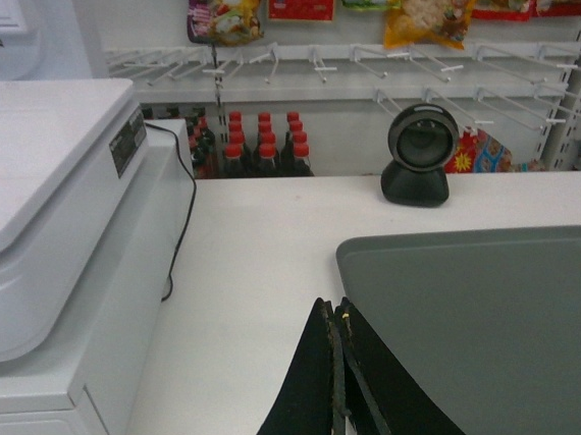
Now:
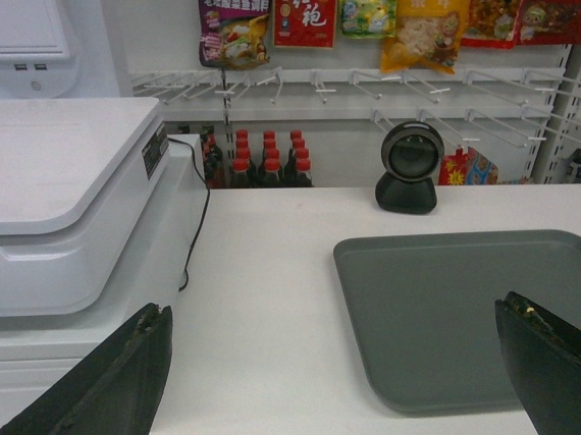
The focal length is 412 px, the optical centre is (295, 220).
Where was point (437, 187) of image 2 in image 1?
[449, 176]
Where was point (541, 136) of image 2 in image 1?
[556, 116]
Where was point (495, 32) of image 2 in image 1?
[510, 2]
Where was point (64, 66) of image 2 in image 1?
[23, 43]
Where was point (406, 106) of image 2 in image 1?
[411, 85]
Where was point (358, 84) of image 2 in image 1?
[360, 61]
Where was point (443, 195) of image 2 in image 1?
[456, 184]
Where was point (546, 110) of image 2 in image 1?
[561, 88]
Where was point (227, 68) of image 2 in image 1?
[218, 45]
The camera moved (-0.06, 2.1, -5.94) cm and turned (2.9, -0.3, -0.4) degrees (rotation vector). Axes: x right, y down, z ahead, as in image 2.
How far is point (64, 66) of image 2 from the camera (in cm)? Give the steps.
Same point in image 1: (23, 43)
Lens distortion: small
Corrected for the turn = (23, 43) rotated by (-2.9, 0.3, 0.4) degrees = (33, 66)
Disparity in x = 33 - 64 = -31 px
Pixels from centre = 33 - 295 = -262 px
Depth = (focal length · move right - pixels from centre · move ahead) / disparity = (412 · (-0.06) - (-262) · (-5.94)) / (-31) = (-24.72 - 1556.28) / (-31) = -1581 / (-31) = 51.0 cm
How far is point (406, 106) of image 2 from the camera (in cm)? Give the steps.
Same point in image 1: (411, 85)
Lens distortion: small
Corrected for the turn = (411, 85) rotated by (-2.9, 0.3, 0.4) degrees = (412, 108)
Disparity in x = 412 - 406 = 6 px, too small to triangulate
Estimated depth ≈ 108.2 cm
